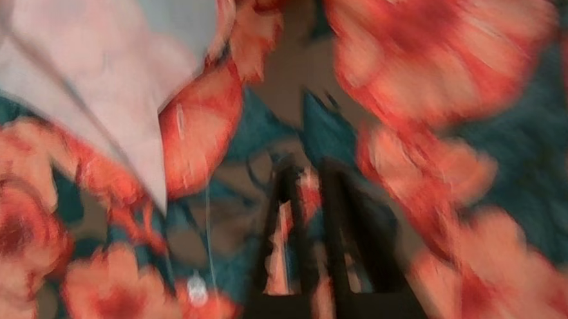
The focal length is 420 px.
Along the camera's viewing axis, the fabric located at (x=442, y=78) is 19.8cm out.
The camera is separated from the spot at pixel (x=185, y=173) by 24.8cm.
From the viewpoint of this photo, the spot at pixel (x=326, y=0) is 21.5cm away.
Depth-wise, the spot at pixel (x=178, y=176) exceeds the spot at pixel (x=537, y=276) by 4.8cm.
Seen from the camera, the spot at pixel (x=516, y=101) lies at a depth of 19.1cm.
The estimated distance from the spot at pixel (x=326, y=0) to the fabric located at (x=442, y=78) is 7.0cm.
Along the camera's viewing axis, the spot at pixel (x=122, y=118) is 25.8cm out.
